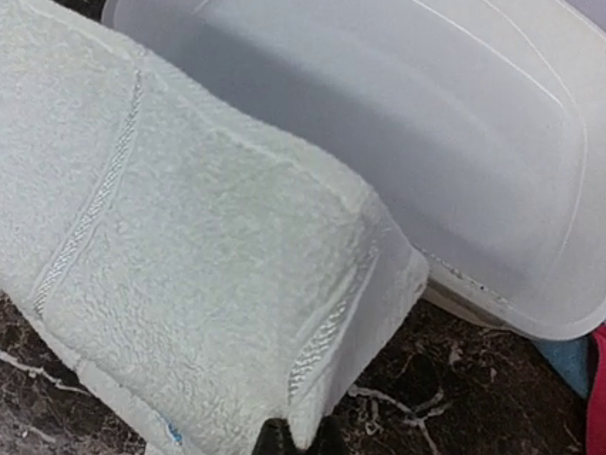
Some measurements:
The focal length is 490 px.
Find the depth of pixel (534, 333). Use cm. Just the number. 22.0
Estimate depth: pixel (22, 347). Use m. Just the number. 0.247
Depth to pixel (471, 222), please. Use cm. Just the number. 32.4
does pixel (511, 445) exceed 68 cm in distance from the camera No
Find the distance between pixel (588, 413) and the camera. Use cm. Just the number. 28.1
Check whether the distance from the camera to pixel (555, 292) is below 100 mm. No
